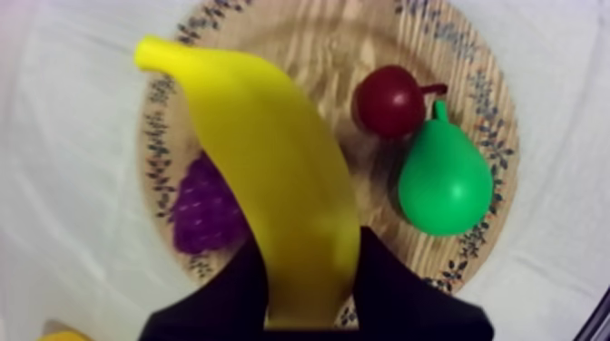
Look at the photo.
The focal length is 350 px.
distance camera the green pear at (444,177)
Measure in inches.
8.4 inches
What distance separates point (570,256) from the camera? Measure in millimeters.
263 millimeters
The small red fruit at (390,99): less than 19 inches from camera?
yes
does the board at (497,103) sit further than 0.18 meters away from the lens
yes
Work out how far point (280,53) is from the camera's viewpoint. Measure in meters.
0.274 meters
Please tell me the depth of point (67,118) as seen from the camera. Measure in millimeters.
319 millimeters
